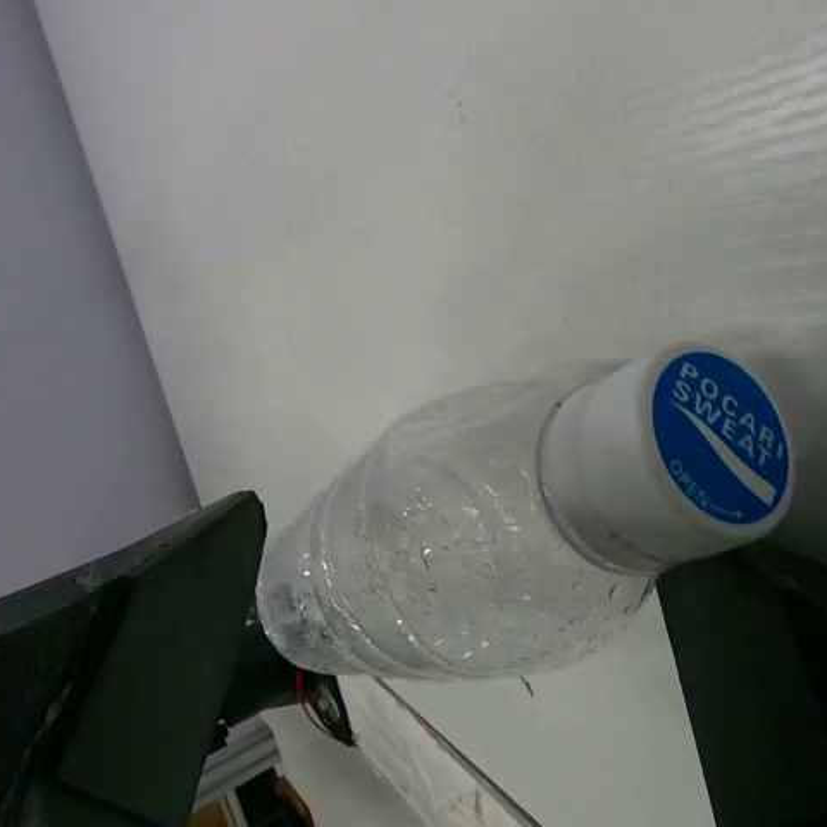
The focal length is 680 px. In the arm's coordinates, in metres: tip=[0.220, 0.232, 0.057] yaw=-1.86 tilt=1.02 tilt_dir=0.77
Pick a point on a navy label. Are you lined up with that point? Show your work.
Navy label: at (714, 421)
Going straight down, the gripper lands at: (455, 506)
Error right in the image ≈ 0.056 m
Error up in the image ≈ 0.040 m
Image right, in the arm's axes = (cos(yaw), sin(yaw)) = (cos(-1.86), sin(-1.86)) = (-0.285, -0.958)
Image up, in the arm's axes = (-sin(yaw), cos(yaw)) = (0.958, -0.285)
Move = error right × image right + error up × image up = 0.056 × (-0.285, -0.958) + 0.040 × (0.958, -0.285) = (0.022, -0.065) m
New position = tip + move = (0.220, 0.232) + (0.022, -0.065) = (0.242, 0.167) m
Length of the move = √(0.022² + (-0.065)²) = 0.069 m
Lined up (within 0.02 m)? 0.069 ≥ 0.02, so no
